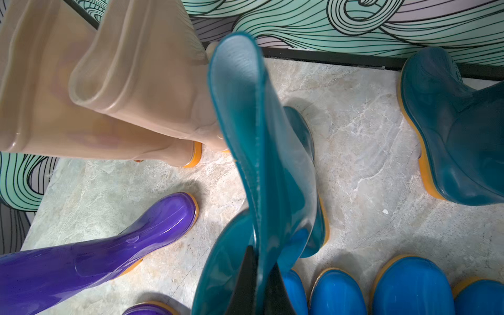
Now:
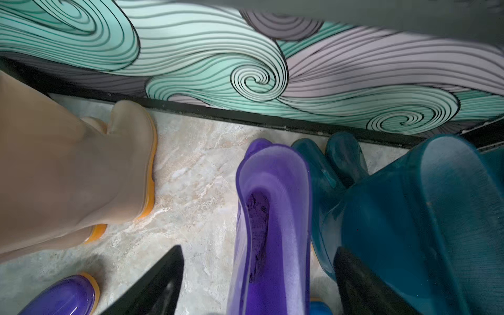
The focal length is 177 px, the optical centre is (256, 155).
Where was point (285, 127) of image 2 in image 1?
[383, 68]
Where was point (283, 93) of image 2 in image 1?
[392, 16]
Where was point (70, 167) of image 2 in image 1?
[197, 72]
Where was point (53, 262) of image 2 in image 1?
[163, 180]
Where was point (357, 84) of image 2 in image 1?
out of view
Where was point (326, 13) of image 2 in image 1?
out of view
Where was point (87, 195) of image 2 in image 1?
[204, 106]
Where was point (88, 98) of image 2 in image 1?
hidden
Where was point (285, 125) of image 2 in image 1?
[384, 66]
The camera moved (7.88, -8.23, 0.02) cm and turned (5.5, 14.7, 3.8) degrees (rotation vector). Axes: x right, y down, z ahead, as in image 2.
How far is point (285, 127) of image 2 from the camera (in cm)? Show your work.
Same point in image 1: (383, 68)
Lens distortion: small, but non-square pixels can throw off triangulation
Estimated depth ≈ 44.0 cm
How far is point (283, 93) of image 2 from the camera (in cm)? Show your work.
Same point in image 1: (392, 16)
Lens distortion: small, but non-square pixels can throw off triangulation
Estimated depth ≈ 37.7 cm
